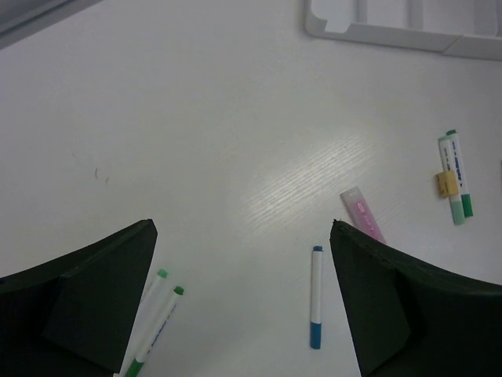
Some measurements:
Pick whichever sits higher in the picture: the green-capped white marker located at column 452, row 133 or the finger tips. the green-capped white marker located at column 452, row 133
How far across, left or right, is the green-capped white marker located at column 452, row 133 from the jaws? 28.9 centimeters to the right
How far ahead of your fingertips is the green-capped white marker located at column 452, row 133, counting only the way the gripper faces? 25.3 centimeters
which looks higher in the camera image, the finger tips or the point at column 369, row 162 the point at column 369, row 162
